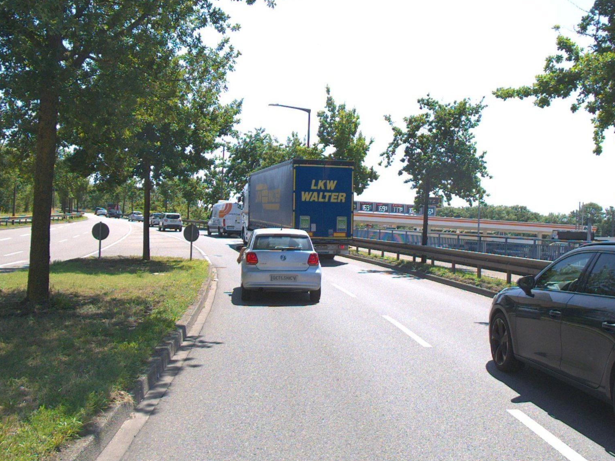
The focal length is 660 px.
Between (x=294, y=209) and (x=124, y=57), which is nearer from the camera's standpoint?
(x=124, y=57)

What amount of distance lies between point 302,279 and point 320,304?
0.61 meters

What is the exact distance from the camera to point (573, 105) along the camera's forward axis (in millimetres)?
12943

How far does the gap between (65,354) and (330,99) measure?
30.6 m

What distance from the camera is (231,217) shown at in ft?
166

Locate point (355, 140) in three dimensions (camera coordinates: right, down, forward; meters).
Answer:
(2.68, -4.81, 36.80)

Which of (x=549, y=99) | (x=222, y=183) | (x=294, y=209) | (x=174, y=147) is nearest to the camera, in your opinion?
(x=549, y=99)

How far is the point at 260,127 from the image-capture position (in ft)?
198

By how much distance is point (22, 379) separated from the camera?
18.7 feet

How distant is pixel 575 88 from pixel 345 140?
22.5m

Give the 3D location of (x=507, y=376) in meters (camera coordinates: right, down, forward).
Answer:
(2.12, 1.47, 6.95)

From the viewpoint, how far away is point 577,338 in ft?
18.4

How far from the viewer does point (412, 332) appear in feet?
32.1

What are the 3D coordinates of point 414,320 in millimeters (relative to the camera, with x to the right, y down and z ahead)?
(1818, 1454, 11118)

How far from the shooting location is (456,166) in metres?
23.1

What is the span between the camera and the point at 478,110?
78.5 feet

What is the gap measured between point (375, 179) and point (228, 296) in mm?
24072

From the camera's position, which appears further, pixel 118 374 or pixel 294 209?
pixel 294 209

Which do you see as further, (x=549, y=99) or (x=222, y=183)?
(x=222, y=183)

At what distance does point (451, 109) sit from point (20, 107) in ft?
54.7

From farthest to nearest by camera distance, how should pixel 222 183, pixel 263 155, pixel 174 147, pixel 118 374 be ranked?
pixel 222 183, pixel 263 155, pixel 174 147, pixel 118 374

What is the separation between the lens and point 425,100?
78.3 feet

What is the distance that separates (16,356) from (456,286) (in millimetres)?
12688
